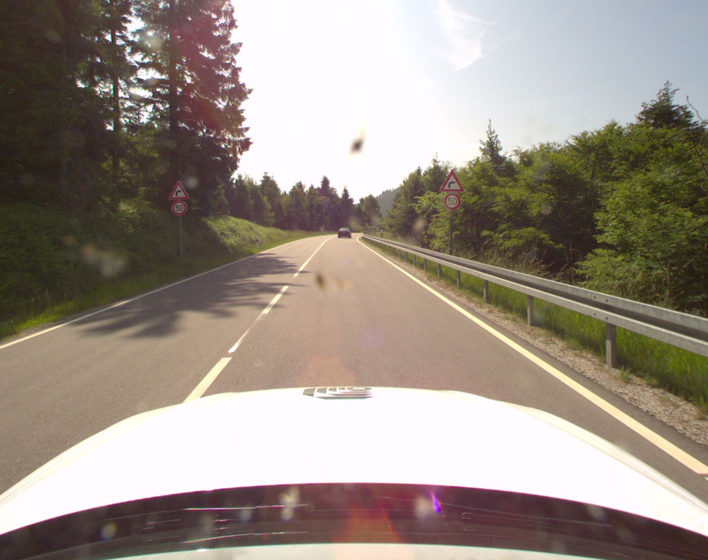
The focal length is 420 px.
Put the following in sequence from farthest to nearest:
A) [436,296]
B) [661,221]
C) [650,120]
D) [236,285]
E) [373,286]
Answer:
[650,120] → [661,221] → [236,285] → [373,286] → [436,296]

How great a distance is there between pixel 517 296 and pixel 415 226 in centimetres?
3815

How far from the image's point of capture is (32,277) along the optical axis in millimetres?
10794

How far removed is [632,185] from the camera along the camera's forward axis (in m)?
14.1

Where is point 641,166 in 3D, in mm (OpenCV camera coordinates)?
(10970, -4343, 16355)

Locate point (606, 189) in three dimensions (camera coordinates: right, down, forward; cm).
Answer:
(1108, -400, 1889)

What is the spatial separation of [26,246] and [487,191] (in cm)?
2011

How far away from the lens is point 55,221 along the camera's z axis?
13.6 m

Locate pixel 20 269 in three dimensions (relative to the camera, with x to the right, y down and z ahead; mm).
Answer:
(-8917, -278, 10800)

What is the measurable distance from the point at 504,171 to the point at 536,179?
29.7 ft

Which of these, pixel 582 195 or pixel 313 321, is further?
pixel 582 195

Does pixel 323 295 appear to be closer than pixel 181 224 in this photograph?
Yes

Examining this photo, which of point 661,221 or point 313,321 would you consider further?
point 661,221

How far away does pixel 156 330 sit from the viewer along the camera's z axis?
6.52m

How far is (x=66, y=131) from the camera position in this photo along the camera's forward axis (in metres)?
13.5

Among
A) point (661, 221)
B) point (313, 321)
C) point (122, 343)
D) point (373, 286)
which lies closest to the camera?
point (122, 343)

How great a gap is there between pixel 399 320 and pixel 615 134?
17860 mm

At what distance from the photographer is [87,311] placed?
27.9ft

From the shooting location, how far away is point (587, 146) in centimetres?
2088

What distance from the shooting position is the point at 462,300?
885 cm

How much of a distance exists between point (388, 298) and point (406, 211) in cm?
3849

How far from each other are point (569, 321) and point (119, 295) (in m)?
9.70

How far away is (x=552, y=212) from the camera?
19488 millimetres
